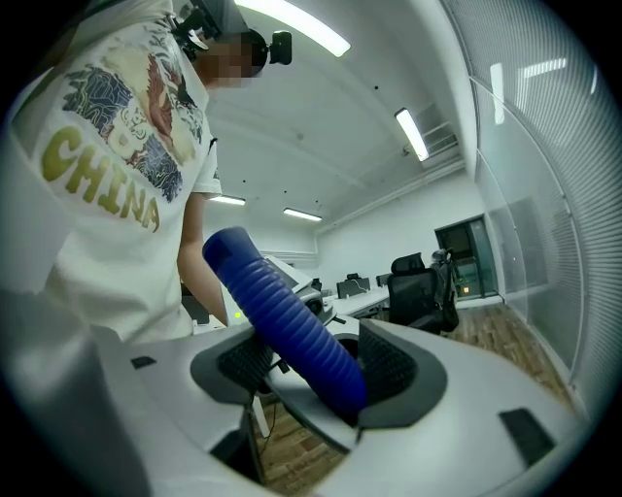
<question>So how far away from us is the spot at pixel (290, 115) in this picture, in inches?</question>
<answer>78.3 in</answer>
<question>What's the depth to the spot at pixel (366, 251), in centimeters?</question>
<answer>433.2 cm</answer>
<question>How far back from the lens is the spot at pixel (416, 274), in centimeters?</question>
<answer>116.3 cm</answer>
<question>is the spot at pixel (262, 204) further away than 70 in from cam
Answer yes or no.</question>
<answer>Yes</answer>
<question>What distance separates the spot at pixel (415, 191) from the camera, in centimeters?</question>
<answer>328.8 cm</answer>
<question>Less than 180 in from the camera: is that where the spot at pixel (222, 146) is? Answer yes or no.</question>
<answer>Yes</answer>
